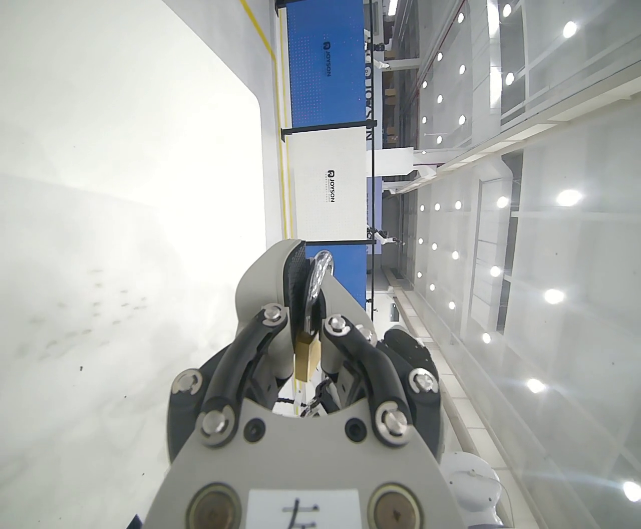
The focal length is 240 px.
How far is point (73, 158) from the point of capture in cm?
18.8

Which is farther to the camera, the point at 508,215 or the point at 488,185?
the point at 488,185

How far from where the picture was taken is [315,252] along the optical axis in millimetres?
3456

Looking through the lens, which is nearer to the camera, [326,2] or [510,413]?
[326,2]

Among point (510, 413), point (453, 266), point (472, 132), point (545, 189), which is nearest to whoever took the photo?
point (545, 189)

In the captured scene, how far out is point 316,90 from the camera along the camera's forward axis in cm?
287.0

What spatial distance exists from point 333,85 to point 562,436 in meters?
8.085

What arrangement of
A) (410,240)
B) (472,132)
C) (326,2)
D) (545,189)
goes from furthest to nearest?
(410,240) → (472,132) → (545,189) → (326,2)

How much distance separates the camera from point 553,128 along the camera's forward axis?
4.835 m

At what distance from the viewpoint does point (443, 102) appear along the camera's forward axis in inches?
292.95

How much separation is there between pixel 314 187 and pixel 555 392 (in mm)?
6979

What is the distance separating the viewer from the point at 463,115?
677.8cm

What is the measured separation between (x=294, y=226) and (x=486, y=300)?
6896 mm

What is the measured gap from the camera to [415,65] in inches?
309.26

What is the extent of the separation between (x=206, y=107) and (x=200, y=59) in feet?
0.224

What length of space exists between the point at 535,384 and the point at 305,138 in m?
7.619

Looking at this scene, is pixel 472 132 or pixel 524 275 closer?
pixel 524 275

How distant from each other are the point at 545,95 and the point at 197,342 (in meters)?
7.038

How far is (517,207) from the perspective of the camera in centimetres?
631.9

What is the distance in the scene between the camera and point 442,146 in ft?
25.671

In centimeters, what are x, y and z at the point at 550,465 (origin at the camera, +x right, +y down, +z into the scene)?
(541.4, 455.2, 473.1)

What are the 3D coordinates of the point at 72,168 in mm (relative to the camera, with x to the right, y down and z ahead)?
(-202, -81, 188)

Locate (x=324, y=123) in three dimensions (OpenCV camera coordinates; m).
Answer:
(0.158, -1.779, 2.969)
